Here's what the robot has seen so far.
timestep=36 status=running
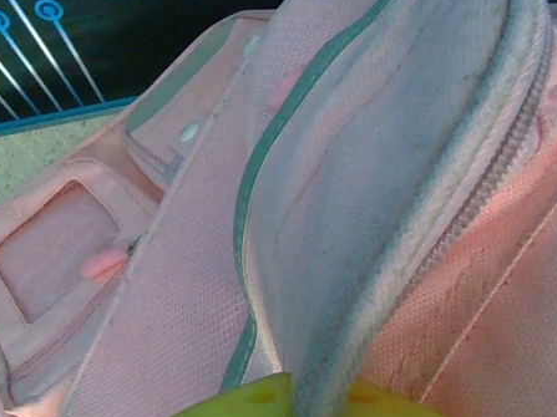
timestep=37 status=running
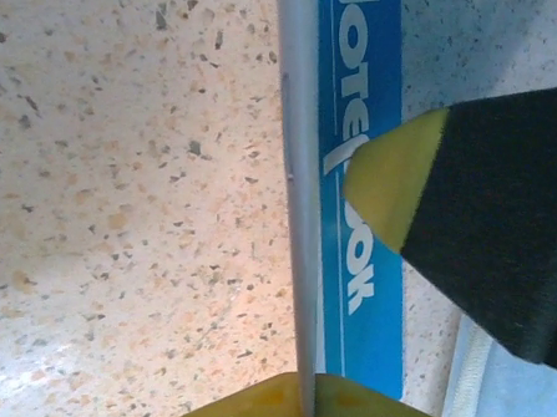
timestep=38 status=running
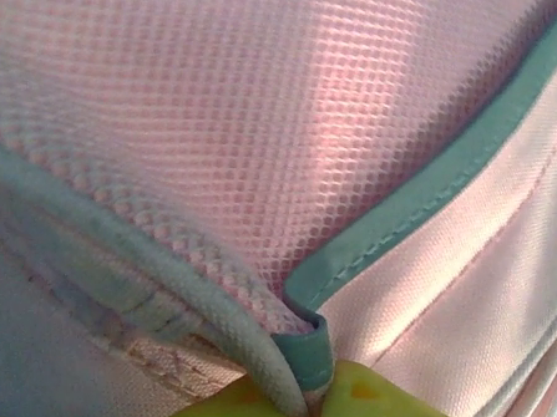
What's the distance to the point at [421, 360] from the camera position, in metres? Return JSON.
{"answer_m": 0.107}
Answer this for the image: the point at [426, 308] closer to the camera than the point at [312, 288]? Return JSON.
{"answer": false}
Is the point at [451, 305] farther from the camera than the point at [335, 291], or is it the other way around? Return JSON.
{"answer": "point at [451, 305]"}
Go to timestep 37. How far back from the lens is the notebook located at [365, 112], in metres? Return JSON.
{"answer_m": 0.162}
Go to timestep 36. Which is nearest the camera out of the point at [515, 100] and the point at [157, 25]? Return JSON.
{"answer": "point at [515, 100]"}
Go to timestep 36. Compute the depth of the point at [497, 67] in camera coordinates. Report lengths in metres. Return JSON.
{"answer_m": 0.074}
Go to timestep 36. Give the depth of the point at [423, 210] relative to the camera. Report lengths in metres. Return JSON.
{"answer_m": 0.071}
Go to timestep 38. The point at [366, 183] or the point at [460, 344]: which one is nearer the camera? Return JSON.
{"answer": "point at [366, 183]"}
